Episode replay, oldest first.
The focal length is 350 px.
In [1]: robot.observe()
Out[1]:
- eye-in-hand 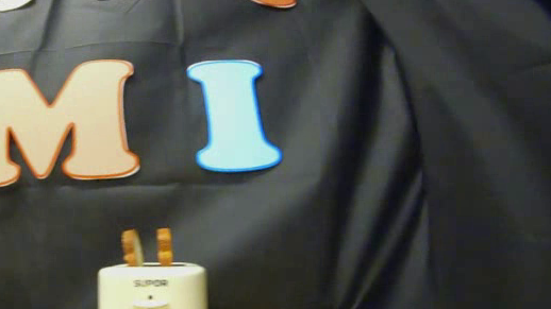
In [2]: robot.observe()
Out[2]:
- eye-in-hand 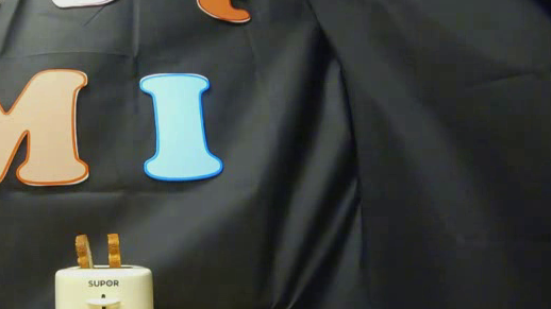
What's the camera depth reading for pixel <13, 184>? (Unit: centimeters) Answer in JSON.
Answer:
{"value_cm": 56.3}
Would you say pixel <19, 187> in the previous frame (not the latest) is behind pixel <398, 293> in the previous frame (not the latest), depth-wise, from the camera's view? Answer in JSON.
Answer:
{"value": false}
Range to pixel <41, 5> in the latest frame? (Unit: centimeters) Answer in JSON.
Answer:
{"value_cm": 76.5}
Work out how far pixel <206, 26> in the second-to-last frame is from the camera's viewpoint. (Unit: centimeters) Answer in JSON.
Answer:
{"value_cm": 84.2}
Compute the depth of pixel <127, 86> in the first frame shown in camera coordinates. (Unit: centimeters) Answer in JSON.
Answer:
{"value_cm": 71.9}
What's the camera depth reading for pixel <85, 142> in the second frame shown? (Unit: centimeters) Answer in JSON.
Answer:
{"value_cm": 67.2}
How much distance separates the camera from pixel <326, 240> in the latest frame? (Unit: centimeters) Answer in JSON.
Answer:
{"value_cm": 77.8}
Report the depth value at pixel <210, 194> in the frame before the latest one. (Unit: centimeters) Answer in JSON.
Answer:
{"value_cm": 69.1}
